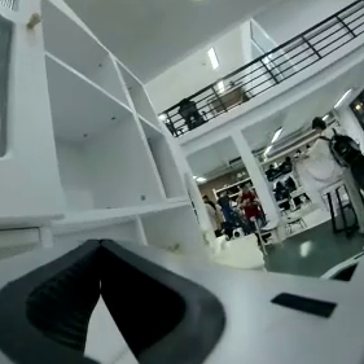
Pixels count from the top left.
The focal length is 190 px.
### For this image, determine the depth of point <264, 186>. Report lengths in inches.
169.3 in

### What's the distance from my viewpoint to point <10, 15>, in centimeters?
15.0 cm

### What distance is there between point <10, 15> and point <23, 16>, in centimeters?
3.2 cm

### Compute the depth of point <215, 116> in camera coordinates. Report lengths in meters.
4.627 m

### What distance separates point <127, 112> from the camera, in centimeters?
58.4 cm

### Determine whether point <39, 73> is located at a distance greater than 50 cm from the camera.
No

